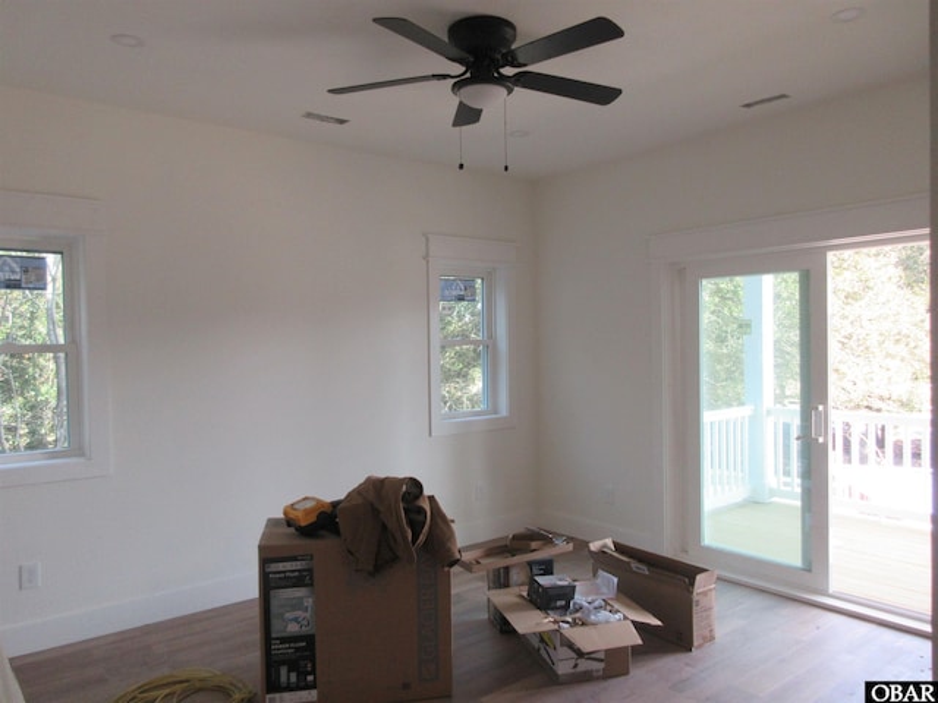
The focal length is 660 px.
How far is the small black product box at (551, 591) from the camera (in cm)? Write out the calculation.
Edges: (526, 593), (575, 593)
True size ≈ 23.5 cm
Size in the image = 575 − 526 = 49 px
Depth = focal length × true size / size in the image = 660 × 23.5 / 49 = 316.5 cm
